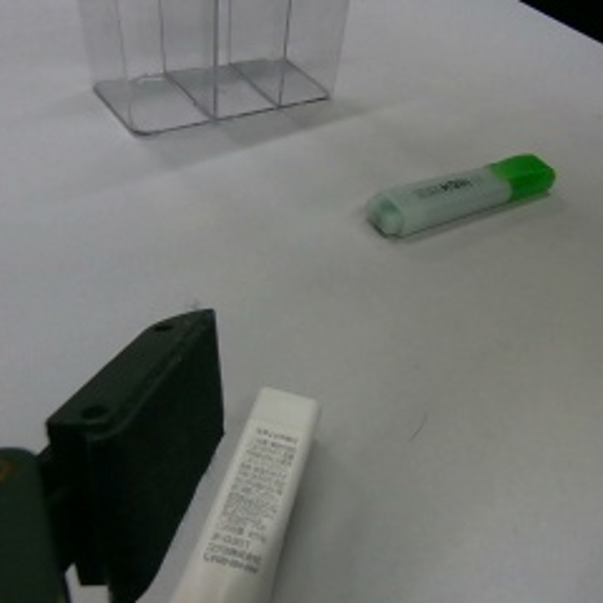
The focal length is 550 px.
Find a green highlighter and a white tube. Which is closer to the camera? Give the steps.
Green highlighter: pixel (461, 192), depth: about 27.3 cm
White tube: pixel (249, 493), depth: about 14.0 cm
Comparison: 14.0 < 27.3
Answer: white tube
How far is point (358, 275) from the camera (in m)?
0.236
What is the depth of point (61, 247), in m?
0.211
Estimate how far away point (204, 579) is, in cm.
12.4
